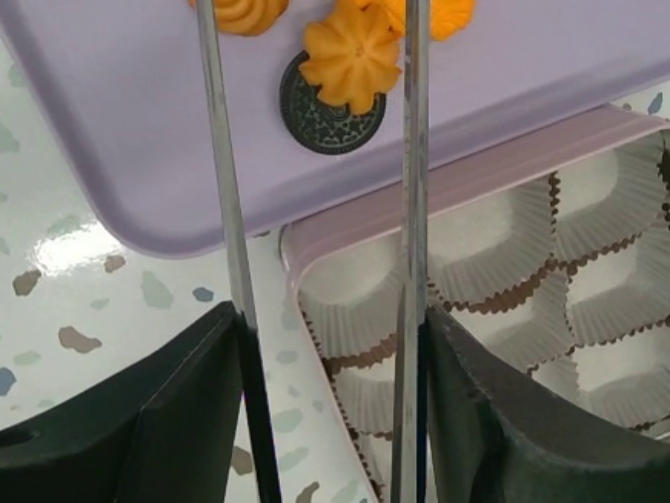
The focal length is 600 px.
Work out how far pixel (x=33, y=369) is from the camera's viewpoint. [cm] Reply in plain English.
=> The z-distance from the camera to pixel (x=33, y=369) is 29.1 cm.
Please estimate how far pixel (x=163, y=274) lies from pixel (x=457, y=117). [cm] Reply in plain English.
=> Measured in 3D, the distance from pixel (x=163, y=274) to pixel (x=457, y=117) is 15.4 cm.
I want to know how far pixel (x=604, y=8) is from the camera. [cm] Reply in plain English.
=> Pixel (x=604, y=8) sits 26.3 cm from the camera.
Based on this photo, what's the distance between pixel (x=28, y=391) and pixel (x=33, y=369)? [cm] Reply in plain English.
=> The estimated distance from pixel (x=33, y=369) to pixel (x=28, y=391) is 1.2 cm.
